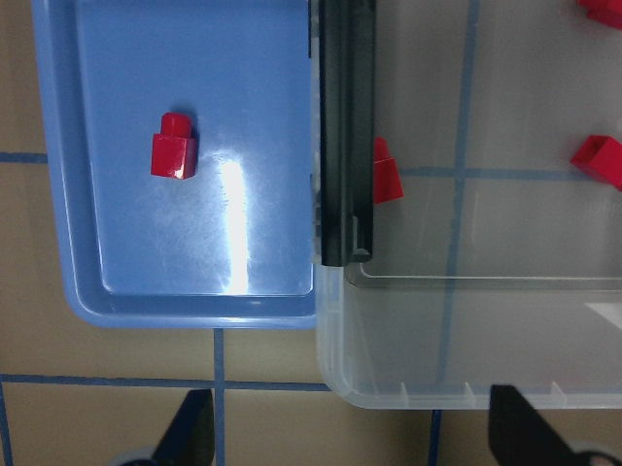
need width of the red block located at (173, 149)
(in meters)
Close to 0.039 meters.
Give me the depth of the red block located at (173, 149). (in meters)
I'd estimate 0.406 meters.
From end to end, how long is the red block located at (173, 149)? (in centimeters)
Looks like 5.8 centimeters.
